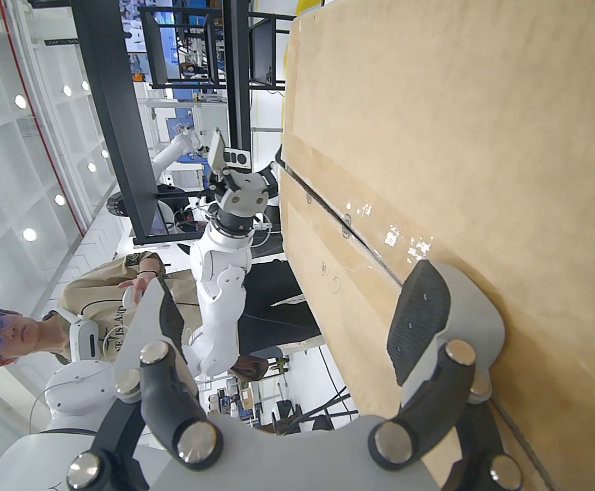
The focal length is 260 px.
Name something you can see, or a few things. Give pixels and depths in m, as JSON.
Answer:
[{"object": "box", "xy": [458, 127], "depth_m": 0.084}]

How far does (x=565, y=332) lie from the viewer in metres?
0.060

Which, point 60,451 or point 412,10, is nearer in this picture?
point 412,10

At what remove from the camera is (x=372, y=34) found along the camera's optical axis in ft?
0.399

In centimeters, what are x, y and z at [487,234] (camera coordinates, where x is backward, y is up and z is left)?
(-7.9, 0.3, -6.0)

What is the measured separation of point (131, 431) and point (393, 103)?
0.148 metres

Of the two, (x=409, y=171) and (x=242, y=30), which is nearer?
(x=409, y=171)

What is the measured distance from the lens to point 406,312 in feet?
0.295

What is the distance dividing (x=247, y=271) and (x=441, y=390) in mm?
443

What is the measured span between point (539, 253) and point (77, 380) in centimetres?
67.4

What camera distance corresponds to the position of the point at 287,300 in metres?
0.957

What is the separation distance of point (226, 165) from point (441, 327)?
34.0 centimetres

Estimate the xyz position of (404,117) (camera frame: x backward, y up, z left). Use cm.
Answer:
(-10.8, 5.3, -4.4)

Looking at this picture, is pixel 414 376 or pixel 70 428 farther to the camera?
pixel 70 428

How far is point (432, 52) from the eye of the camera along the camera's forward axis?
0.094 m

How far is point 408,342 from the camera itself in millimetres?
84

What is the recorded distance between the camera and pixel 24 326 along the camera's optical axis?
2.936 ft

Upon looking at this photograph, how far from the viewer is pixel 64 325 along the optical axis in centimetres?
95.2
